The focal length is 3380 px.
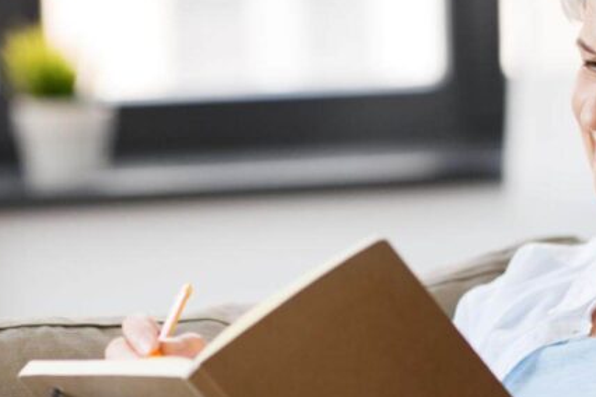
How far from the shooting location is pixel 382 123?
565 centimetres

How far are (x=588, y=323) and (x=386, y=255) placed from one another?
78cm

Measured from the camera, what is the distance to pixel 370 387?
8.41ft

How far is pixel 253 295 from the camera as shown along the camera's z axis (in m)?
5.21

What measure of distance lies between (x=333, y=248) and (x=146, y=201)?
33 centimetres

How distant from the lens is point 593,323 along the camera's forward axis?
327cm

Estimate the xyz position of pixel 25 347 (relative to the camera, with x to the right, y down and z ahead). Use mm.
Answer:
(-274, 150, 3418)

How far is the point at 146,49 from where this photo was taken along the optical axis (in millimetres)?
5586

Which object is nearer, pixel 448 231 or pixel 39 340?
pixel 39 340

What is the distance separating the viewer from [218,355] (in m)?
2.36

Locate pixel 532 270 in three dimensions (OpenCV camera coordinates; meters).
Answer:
(0.24, 0.08, 3.52)

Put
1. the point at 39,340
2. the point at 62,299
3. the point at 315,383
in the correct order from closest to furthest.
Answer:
the point at 315,383 → the point at 39,340 → the point at 62,299

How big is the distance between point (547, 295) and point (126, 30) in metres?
2.27

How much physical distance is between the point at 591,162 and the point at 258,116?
238 centimetres

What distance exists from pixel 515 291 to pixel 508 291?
1cm

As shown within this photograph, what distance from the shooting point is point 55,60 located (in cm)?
518

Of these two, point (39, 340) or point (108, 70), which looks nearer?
point (39, 340)

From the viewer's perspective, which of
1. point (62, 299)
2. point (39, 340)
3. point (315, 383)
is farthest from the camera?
point (62, 299)

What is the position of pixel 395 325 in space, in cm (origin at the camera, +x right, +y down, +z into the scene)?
(7, 10, 255)

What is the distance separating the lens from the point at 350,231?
5.30 meters

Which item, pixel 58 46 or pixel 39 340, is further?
pixel 58 46

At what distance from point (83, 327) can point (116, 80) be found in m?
2.09

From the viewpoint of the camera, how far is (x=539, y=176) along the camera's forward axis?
5.01 m
